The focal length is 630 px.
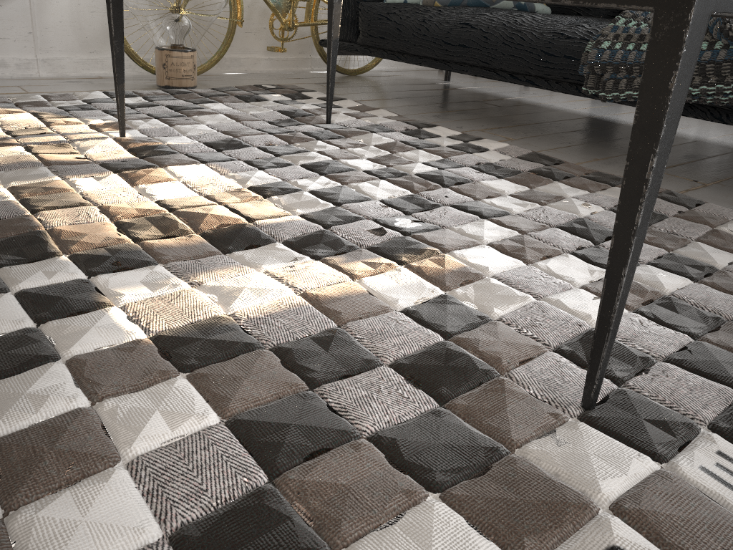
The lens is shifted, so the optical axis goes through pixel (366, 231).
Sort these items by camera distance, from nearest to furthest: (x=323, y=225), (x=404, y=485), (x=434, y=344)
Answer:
(x=404, y=485) → (x=434, y=344) → (x=323, y=225)

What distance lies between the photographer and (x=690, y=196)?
1637 mm

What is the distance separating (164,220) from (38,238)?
212 mm

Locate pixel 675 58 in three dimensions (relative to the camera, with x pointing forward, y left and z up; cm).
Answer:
(56, -28, 15)

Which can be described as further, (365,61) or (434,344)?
(365,61)

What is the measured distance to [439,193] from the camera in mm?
1470

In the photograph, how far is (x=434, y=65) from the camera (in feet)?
8.10

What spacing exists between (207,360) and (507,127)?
1.89 meters

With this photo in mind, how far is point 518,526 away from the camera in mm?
539

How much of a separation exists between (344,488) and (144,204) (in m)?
0.83

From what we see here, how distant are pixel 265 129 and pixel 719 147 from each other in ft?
5.48

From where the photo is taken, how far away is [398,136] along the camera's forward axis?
201cm

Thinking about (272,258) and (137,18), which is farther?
(137,18)

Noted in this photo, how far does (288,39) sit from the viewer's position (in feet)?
10.6

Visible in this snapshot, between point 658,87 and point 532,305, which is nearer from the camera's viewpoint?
point 658,87

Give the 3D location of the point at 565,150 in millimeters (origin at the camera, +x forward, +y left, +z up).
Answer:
(2103, -662, 271)

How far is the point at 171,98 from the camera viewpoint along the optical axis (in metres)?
2.34

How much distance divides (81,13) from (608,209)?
235cm

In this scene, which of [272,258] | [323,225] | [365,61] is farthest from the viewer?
[365,61]

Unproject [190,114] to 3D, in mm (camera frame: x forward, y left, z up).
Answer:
(2061, 572, 380)

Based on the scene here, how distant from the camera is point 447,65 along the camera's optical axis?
242cm

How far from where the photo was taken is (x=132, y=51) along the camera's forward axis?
2.70 m

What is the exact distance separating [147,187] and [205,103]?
1.02 meters
